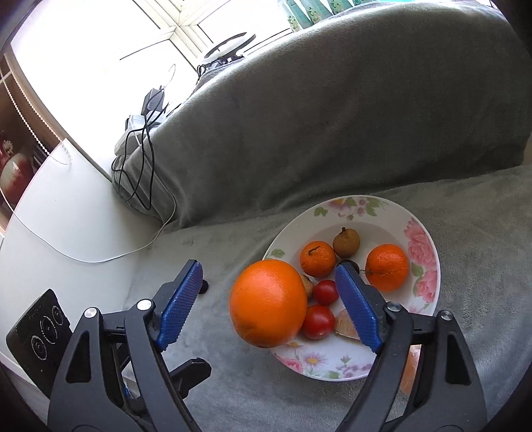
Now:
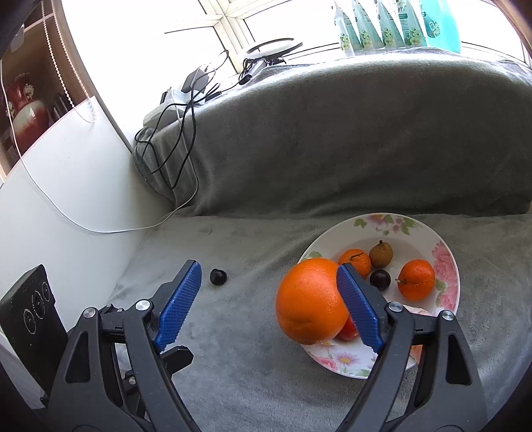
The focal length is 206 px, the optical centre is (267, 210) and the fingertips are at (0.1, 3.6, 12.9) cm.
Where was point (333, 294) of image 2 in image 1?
[280, 295]
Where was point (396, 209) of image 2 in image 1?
[363, 188]
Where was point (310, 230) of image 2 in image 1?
[277, 226]
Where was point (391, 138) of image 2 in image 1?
[335, 113]
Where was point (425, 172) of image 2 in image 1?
[386, 141]
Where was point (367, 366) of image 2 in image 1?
[335, 367]
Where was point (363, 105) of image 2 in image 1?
[293, 87]
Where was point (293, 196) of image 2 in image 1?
[259, 193]
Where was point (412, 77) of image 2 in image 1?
[338, 40]
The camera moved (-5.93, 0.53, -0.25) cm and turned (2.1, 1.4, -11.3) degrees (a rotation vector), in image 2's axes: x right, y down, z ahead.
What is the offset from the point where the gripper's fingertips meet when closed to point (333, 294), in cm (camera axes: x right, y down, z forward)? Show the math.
In image 1: (280, 295)
Lens distortion: too large to triangulate
Depth by eye ≈ 13.5 cm
Right of the camera ≈ 4.8 cm
Down from the camera ≈ 6.2 cm
Offset = (right, down, depth) − fingertips = (4.8, 6.2, 13.5) − (0.1, 3.6, 12.9) = (4.7, 2.6, 0.6) cm
Between the fingers? no
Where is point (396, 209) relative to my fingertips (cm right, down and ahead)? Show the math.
In image 1: (363, 188)
Lens distortion: too large to triangulate
Depth by eye ≈ 24.8 cm
Right of the camera ≈ 18.1 cm
Down from the camera ≈ -0.1 cm
Offset = (right, down, depth) − fingertips = (18.1, -0.1, 24.8) − (0.1, 3.6, 12.9) = (18.0, -3.7, 11.9) cm
Between the fingers? no
